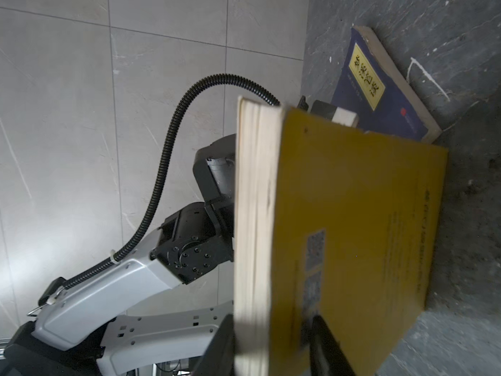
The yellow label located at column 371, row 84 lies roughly 28.2 cm from the fingertips.
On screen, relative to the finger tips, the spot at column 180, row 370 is lower.
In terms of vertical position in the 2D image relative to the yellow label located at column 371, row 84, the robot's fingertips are further down.
